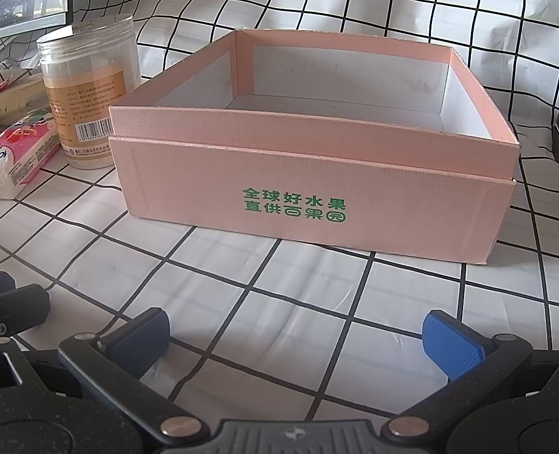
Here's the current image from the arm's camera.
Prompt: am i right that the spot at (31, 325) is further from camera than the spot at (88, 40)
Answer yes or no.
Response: No

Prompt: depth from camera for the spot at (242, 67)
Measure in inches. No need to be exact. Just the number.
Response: 13

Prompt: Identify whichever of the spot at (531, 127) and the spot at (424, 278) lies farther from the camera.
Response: spot at (531, 127)

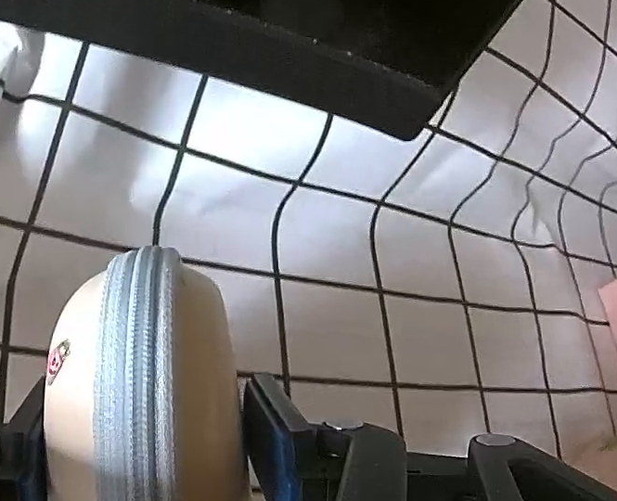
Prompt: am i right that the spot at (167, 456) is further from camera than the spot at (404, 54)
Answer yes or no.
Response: No

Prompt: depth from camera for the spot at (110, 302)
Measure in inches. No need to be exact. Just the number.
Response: 5

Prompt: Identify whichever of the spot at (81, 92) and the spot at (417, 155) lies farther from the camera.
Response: spot at (417, 155)

